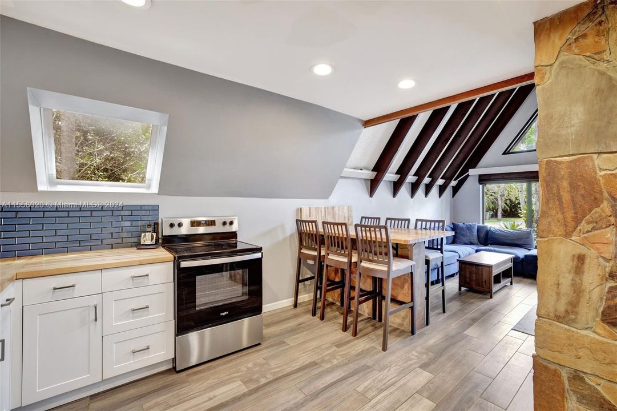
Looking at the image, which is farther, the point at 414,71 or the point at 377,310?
the point at 377,310

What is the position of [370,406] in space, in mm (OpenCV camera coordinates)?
(405, 1305, 1850)

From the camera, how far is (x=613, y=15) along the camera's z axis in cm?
142

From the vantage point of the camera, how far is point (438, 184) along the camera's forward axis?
6758 mm

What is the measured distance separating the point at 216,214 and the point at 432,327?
2619mm

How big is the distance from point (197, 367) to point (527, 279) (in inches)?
207

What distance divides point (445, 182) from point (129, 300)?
6.58 m

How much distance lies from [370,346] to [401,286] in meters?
0.73

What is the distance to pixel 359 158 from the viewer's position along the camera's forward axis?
455cm

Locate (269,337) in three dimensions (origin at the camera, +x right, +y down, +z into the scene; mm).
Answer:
(-387, 1293, 2795)

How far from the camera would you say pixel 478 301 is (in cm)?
379

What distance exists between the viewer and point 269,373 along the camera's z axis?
221 centimetres

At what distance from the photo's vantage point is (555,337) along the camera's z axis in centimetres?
157

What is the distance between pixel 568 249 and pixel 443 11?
1.47m

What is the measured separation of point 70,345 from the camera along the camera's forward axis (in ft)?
6.06

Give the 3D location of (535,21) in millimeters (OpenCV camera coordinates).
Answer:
(1337, -1083, 1678)

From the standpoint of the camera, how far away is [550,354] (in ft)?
5.19

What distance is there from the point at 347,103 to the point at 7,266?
3060 mm

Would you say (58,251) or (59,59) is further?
(58,251)

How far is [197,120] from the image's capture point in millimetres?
2609

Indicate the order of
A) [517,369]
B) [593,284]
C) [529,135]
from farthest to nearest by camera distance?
1. [529,135]
2. [517,369]
3. [593,284]

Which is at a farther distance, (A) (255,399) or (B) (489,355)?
(B) (489,355)

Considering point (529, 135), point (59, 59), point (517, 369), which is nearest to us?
point (59, 59)
